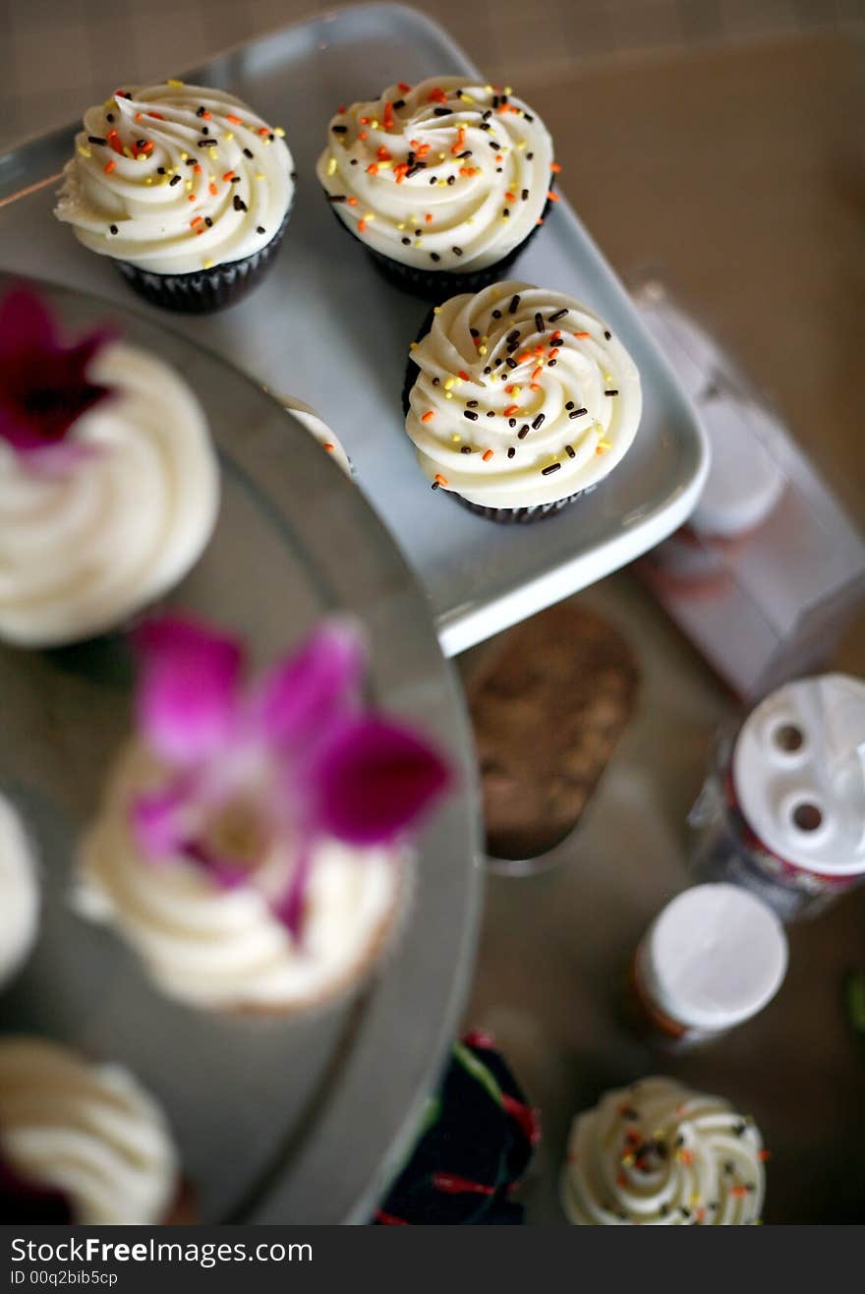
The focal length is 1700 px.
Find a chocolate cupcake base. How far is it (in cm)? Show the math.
Location: (204, 281)
Edge pixels: (140, 295), (271, 265)
Size in pixels = √((271 − 140)² + (295 − 265)²) = 134 px
Physical size ≈ 5.0 cm
Distance from the camera = focal length × physical size ÷ size in pixels = 1700 × 5.0 ÷ 134 = 63.4 cm
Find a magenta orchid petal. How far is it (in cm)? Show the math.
Location: (187, 688)
Edge pixels: (181, 618), (193, 764)
Size in pixels = √((193 − 181)² + (764 − 618)²) = 146 px
Physical size ≈ 3.0 cm
Distance from the camera = focal length × physical size ÷ size in pixels = 1700 × 3.0 ÷ 146 = 34.9 cm
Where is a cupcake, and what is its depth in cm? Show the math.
Location: (257, 822)
Edge pixels: (241, 1008), (283, 659)
Size in pixels = √((283 − 241)² + (1008 − 659)²) = 352 px
Physical size ≈ 7.4 cm
Distance from the camera = focal length × physical size ÷ size in pixels = 1700 × 7.4 ÷ 352 = 35.7 cm
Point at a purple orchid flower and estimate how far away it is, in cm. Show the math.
Location: (271, 757)
Edge pixels: (138, 708), (425, 809)
Size in pixels = √((425 − 138)² + (809 − 708)²) = 304 px
Physical size ≈ 6.3 cm
Distance from the camera = focal length × physical size ÷ size in pixels = 1700 × 6.3 ÷ 304 = 35.2 cm
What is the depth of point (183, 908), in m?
0.354
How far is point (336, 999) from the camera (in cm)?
36.2
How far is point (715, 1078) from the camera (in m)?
0.818
